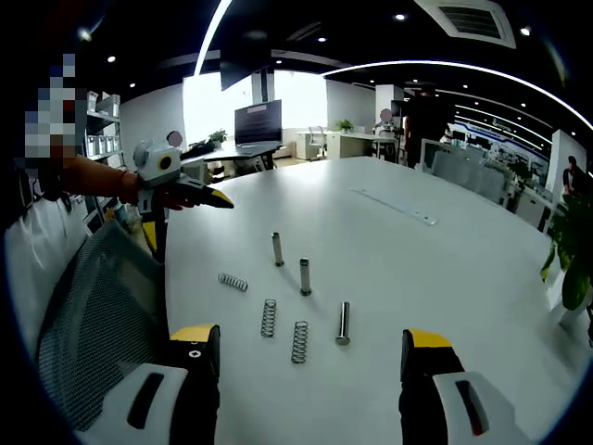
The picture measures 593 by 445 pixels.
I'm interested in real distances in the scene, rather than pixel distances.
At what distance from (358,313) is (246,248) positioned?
0.777 ft

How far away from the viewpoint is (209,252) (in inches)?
14.12

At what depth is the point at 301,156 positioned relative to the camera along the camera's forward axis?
4.629 metres

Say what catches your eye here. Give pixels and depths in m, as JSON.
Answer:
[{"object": "pins", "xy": [306, 277], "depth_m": 0.256}]

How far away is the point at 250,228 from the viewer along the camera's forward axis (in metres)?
0.433

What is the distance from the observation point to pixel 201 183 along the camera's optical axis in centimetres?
31.7

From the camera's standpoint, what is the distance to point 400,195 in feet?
1.959

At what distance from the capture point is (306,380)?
168 millimetres

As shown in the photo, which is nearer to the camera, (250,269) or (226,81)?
(250,269)

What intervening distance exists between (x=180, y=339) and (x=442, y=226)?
557mm

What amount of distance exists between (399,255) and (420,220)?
0.598ft

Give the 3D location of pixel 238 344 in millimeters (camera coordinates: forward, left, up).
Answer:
(203, 81, -129)

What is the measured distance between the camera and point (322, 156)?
4.473 m

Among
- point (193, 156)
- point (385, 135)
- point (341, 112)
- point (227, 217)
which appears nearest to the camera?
point (227, 217)

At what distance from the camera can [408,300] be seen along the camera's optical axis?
249mm

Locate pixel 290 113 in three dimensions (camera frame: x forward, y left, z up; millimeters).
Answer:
(4173, 378, 3082)

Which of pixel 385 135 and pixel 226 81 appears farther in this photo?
pixel 385 135

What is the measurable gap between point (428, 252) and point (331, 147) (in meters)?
4.074
